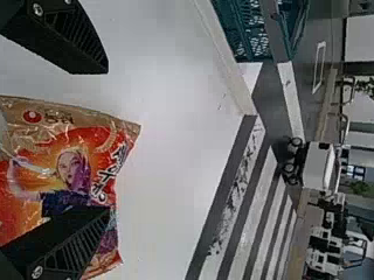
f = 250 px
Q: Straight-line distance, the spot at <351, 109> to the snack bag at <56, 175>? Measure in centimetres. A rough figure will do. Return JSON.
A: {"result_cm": 1365}
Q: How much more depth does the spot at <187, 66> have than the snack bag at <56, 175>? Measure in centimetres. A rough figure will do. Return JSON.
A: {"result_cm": 23}
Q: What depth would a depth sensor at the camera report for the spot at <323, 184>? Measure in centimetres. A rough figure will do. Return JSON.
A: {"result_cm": 397}
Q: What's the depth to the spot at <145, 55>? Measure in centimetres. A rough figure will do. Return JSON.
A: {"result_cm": 41}
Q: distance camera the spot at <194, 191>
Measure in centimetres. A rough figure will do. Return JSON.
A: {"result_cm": 59}
